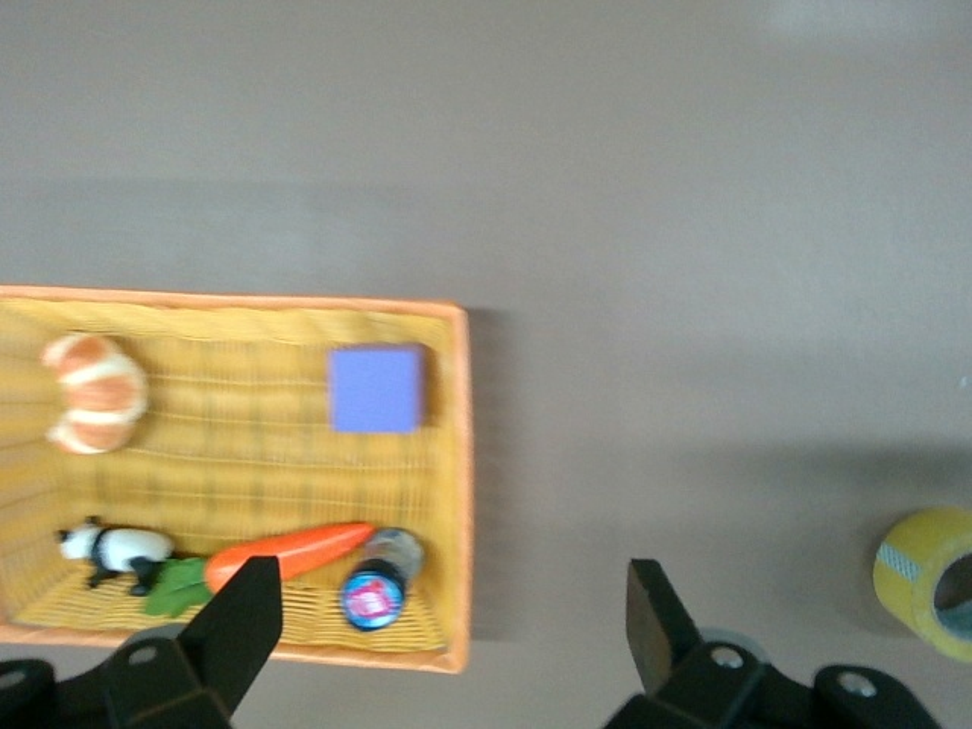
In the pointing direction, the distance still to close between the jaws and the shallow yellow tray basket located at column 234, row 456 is 33.7 centimeters.
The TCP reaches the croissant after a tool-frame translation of 29.2 centimeters left, 2.7 centimeters up and 29.2 centimeters forward.
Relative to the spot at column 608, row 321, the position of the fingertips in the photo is lower.
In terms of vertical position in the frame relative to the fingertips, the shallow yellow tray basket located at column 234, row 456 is further up.
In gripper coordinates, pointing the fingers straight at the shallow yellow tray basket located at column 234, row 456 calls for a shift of 21.1 centimeters left and 4.1 centimeters down.
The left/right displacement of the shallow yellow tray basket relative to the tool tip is 21.1 centimeters left.
